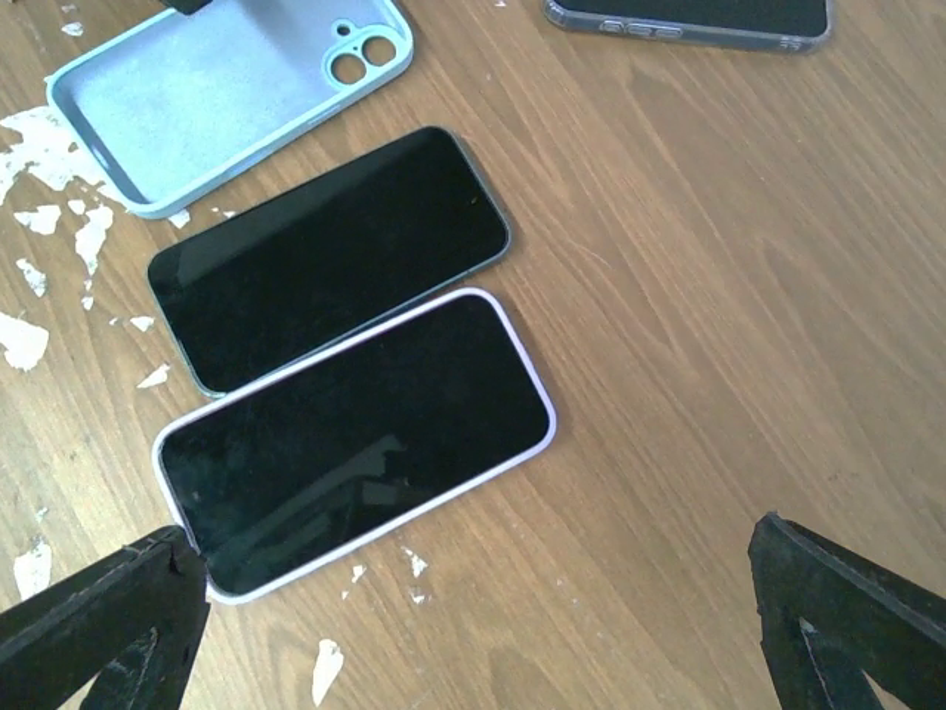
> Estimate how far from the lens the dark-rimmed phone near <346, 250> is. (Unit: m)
The camera is 0.247 metres from the dark-rimmed phone near <346, 250>.
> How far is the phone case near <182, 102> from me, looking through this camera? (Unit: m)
About 0.258 metres from the camera.
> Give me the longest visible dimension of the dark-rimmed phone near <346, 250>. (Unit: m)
Approximately 0.146 metres.
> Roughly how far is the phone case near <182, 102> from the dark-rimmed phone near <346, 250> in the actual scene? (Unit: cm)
10.4 centimetres
